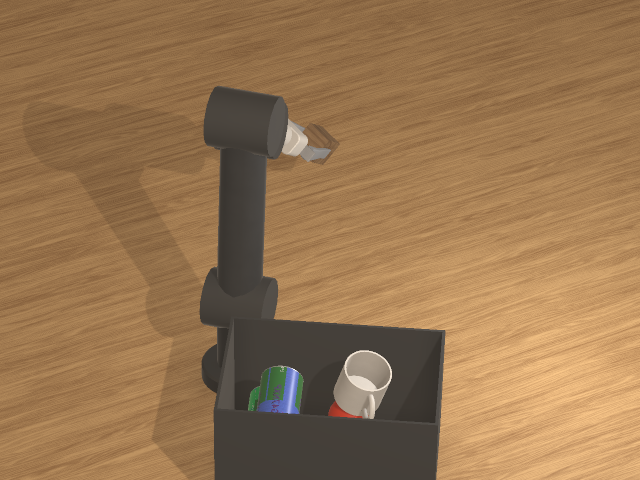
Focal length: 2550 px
Calculate the distance from pixel (232, 199) to the mug at pixel (362, 383). Give it in meters. About 0.40 m.
Does the mug at pixel (362, 383) fall at a range of less than 1.9 m from the camera? No.
I'm trying to tell which is farther from the camera, pixel (232, 199) or pixel (201, 108). Pixel (201, 108).
Give me the range from the camera to pixel (231, 467). Give it in meters. About 4.38 m.
Compute the depth of pixel (209, 62) in camera coordinates. Give it in meters. About 5.61 m.
depth from camera for pixel (459, 146)
Give it in meters. About 5.36 m.
